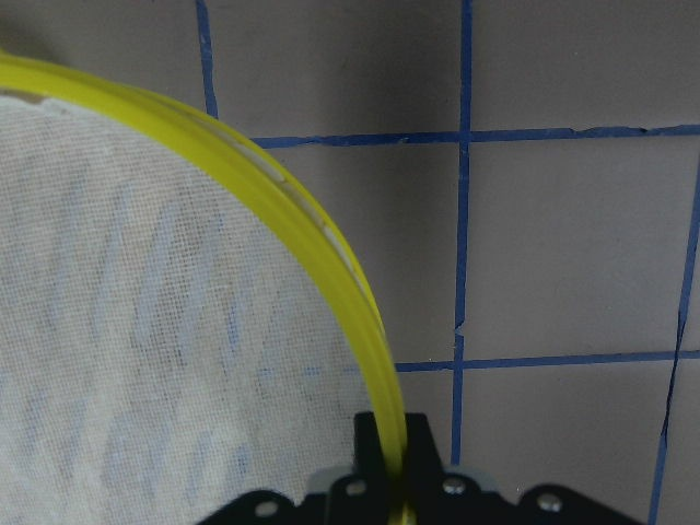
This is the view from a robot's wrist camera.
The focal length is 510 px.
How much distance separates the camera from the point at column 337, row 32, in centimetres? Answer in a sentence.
Along the camera's viewing axis, the point at column 337, row 32 is 45.8 cm out.
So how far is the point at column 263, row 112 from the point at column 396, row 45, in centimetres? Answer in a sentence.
The point at column 263, row 112 and the point at column 396, row 45 sit about 13.6 cm from each other.
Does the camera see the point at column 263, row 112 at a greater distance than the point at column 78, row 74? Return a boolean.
true
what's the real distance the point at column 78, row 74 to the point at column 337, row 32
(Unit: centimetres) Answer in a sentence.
A string stretched from the point at column 78, row 74 to the point at column 337, row 32 would measure 38.2 cm.
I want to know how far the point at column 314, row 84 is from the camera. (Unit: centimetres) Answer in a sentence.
The distance from the camera to the point at column 314, row 84 is 46.9 cm.
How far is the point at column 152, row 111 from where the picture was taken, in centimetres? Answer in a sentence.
The point at column 152, row 111 lies at roughly 11.3 cm from the camera.
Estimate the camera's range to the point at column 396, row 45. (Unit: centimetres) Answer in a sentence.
The camera is separated from the point at column 396, row 45 by 46.2 cm.
